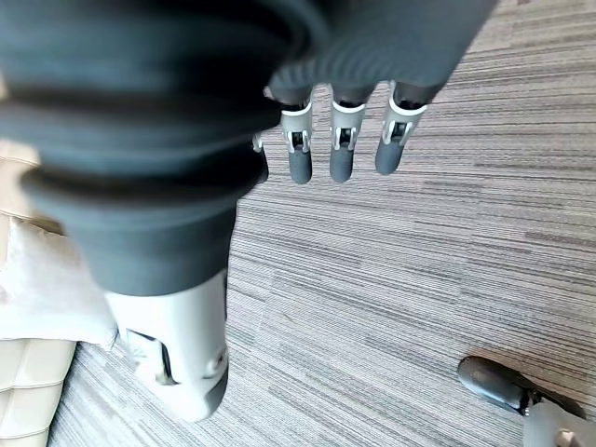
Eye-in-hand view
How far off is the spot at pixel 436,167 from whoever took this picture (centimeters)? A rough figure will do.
63 centimeters

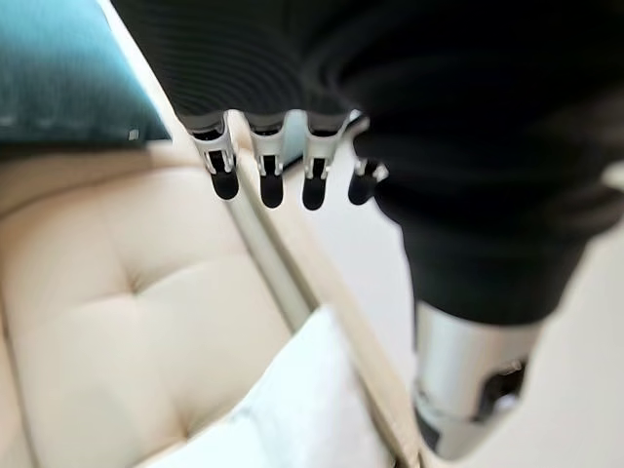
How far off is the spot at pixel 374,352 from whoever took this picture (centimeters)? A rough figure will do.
46 centimeters

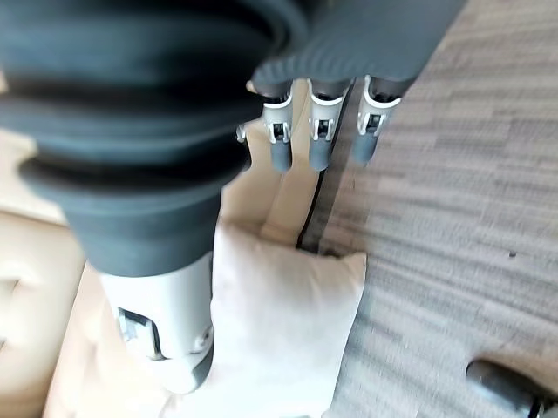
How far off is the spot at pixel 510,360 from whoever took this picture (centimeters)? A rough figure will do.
50 centimeters

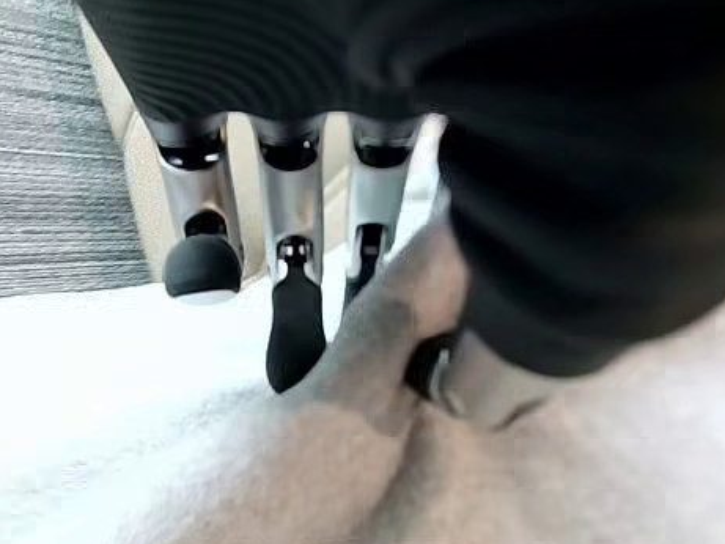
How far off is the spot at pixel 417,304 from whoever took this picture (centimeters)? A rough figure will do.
12 centimeters

